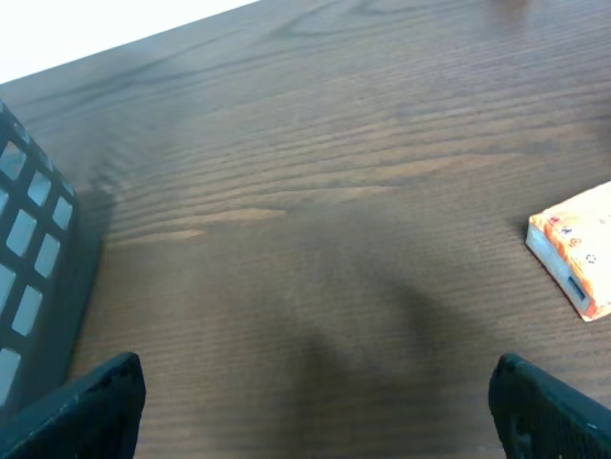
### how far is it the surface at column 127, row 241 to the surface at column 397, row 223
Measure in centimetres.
Around 20.1 centimetres.

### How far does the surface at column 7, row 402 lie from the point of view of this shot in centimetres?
Around 20.5 centimetres.

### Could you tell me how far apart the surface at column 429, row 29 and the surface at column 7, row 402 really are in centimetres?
Around 40.8 centimetres.

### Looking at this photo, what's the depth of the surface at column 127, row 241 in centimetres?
Around 31.5 centimetres.

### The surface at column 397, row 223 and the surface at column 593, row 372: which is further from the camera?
The surface at column 397, row 223.

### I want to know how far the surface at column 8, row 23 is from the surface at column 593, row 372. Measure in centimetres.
Around 68.6 centimetres.

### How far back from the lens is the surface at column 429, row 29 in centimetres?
Around 37.2 centimetres.

